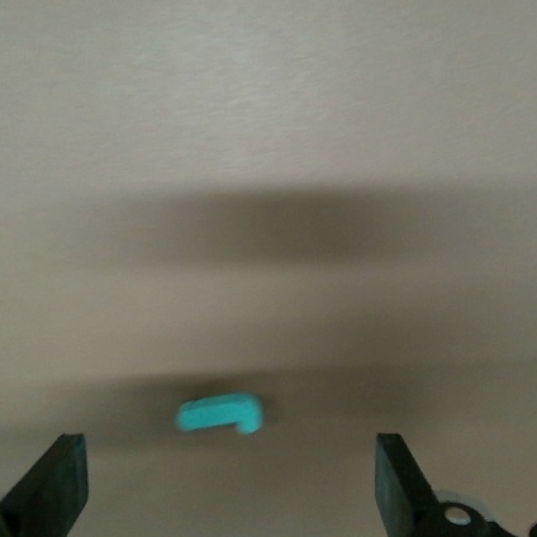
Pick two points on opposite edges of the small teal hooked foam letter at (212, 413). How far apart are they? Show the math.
Actual size ≈ 3.5 cm
Endpoints: (177, 413), (262, 413)
Apparent size = 262 − 177 = 85 px
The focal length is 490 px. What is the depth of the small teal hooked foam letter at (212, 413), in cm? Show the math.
Distance from the camera = focal length × actual size / apparent size = 490 × 3.5 / 85 = 20.2 cm
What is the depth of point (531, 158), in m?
0.186
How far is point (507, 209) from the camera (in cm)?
19.0
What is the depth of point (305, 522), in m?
0.222
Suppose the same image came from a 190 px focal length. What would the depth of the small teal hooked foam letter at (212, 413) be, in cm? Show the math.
Distance from the camera = focal length × actual size / apparent size = 190 × 3.5 / 85 = 7.8 cm
